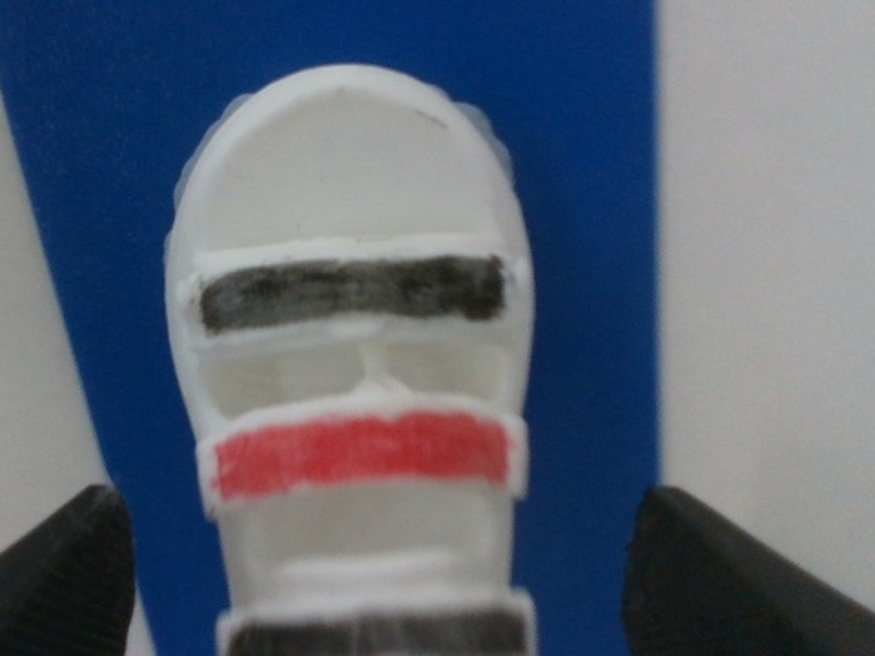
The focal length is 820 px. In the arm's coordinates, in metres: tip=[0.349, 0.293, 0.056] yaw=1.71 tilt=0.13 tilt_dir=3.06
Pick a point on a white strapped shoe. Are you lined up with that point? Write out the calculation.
White strapped shoe: at (352, 365)
Spot straight below the gripper: (379, 545)
Offset right in the picture ≈ -0.003 m
Offset up in the picture ≈ 0.026 m
Picture right, in the arm's axes = (cos(yaw), sin(yaw)) = (cos(1.71), sin(1.71)) = (-0.139, 0.990)
Picture up, in the arm's axes = (-sin(yaw), cos(yaw)) = (-0.990, -0.139)
Move = offset right · picture right + offset up · picture up = -0.003 · (-0.139, 0.990) + 0.026 · (-0.990, -0.139) = (-0.025, -0.007) m
New position = tip + move = (0.349, 0.293) + (-0.025, -0.007) = (0.324, 0.286) m
Distance to move = √((-0.025)² + (-0.007)²) = 0.026 m
Lined up (within 0.02 m)? 0.026 ≥ 0.02, so no
